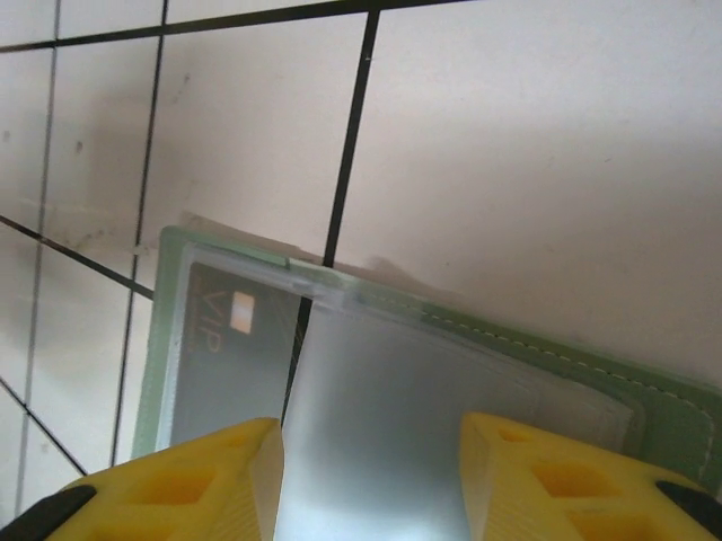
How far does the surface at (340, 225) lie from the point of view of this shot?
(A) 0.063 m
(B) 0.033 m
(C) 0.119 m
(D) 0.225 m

(C)

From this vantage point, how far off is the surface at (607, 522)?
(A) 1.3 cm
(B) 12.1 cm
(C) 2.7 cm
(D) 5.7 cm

(D)

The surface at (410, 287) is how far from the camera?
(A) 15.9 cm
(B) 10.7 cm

(B)

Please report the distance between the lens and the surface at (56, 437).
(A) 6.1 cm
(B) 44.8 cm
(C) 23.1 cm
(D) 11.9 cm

(C)

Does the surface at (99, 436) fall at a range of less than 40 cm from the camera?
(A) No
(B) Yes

(B)

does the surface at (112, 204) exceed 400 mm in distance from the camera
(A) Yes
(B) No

(B)

